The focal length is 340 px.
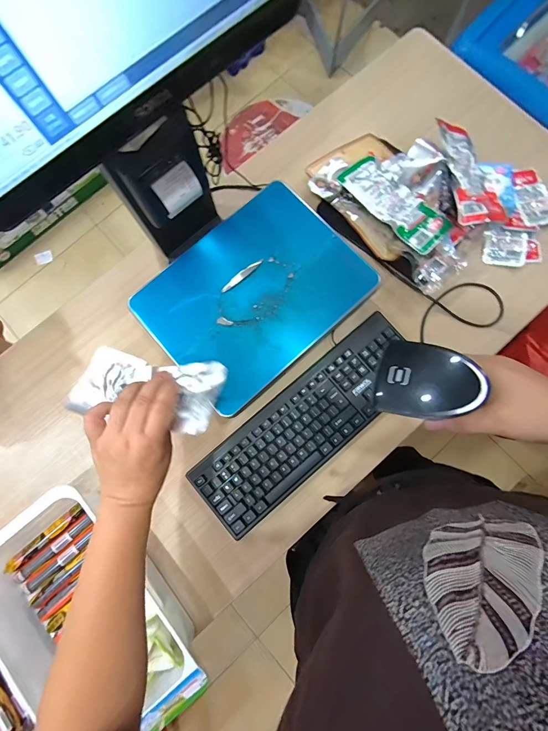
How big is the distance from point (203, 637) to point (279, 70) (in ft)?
8.634

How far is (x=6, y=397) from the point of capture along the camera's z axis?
0.615 meters

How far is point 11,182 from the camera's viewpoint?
295mm

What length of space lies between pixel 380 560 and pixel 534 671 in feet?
0.324

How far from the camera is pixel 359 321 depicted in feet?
2.016

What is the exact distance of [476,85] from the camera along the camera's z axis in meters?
0.740

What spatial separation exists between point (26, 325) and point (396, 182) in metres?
1.689

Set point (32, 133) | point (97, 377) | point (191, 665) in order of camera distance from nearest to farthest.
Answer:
1. point (32, 133)
2. point (97, 377)
3. point (191, 665)

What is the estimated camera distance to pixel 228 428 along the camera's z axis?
582 millimetres

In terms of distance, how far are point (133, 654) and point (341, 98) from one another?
904 millimetres

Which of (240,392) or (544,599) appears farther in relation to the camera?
(240,392)

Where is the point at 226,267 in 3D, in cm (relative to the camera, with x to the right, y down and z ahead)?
(-7.9, -16.1, 55.9)

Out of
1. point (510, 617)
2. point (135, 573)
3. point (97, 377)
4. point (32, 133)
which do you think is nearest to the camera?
point (510, 617)

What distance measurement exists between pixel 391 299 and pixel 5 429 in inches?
28.97

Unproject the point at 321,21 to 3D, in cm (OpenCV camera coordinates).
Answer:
(24.7, -177.2, 174.7)

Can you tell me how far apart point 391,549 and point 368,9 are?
8.254ft

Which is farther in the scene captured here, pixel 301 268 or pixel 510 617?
pixel 301 268

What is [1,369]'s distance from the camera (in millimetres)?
623

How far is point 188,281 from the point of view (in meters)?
0.566

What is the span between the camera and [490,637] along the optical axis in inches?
7.47

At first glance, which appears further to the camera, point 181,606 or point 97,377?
point 181,606

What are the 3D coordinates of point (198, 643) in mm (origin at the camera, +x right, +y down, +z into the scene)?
(-277, 1019, 1241)

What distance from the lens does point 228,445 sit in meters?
0.567
